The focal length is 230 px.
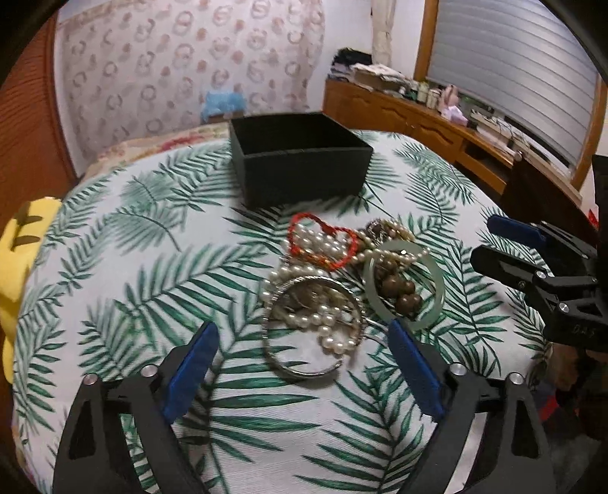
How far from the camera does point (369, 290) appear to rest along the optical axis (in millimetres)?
152

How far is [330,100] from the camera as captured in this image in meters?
1.872

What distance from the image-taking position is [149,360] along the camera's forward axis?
0.114 metres

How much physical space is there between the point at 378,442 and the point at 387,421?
0.014m

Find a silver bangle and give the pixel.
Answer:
(312,327)

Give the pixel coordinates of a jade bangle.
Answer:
(405, 283)

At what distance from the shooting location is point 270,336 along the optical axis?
0.139m

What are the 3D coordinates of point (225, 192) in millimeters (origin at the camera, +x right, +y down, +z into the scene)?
(-83, -70, 230)

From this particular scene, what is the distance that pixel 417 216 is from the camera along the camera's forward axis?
0.765ft

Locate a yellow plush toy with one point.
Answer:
(15, 274)

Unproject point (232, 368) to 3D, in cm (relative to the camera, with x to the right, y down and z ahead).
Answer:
(-4.1, 6.4, 12.1)

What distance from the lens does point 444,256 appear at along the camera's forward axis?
7.80 inches

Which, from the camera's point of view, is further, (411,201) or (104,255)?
(411,201)

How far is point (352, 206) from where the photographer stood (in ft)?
0.758

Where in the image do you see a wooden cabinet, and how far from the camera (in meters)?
[421,123], 1.146 meters

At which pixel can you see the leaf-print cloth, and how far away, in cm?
(133, 266), 15.9 cm

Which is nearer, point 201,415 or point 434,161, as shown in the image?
point 201,415

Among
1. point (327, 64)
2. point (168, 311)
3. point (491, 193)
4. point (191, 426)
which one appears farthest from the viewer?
point (327, 64)

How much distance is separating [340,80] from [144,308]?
7.556ft

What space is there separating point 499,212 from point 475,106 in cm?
156.8

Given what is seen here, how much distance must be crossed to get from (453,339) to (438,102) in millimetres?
1783

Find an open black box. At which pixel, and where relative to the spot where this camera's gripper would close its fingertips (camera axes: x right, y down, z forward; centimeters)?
(300, 163), offset (-0.3, -11.6, 6.0)

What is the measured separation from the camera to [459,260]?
0.198 m
